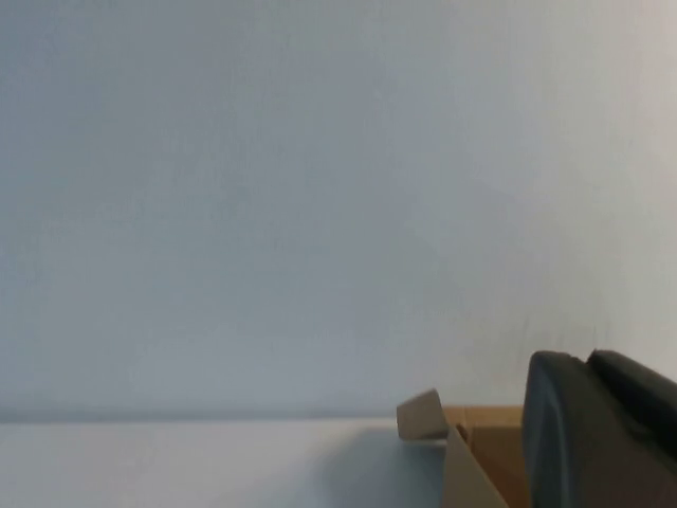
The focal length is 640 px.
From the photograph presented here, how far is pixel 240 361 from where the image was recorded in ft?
2.458

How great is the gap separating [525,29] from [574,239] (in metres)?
0.241

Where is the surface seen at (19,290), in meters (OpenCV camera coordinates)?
(-0.339, 0.024, 0.697)

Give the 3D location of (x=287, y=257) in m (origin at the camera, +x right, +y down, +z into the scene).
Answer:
(-0.053, -0.012, 0.718)

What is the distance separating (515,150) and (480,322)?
203 mm

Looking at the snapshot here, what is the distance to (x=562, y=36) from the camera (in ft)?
2.195

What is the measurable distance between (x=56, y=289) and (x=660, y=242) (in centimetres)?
68.5

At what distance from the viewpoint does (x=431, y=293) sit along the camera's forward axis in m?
0.747

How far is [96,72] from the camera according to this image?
2.072 ft

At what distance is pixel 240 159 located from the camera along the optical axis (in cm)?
67.8

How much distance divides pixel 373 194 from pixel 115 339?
0.333 meters

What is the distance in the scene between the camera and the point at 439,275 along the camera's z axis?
741 millimetres

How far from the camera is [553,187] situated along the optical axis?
2.370 ft

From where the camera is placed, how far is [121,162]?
66.5cm

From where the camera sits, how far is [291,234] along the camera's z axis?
27.94 inches

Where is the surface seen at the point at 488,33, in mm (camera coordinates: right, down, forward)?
(156, -240, 659)

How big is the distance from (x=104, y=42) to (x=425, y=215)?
372mm

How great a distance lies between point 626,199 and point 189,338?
20.52 inches
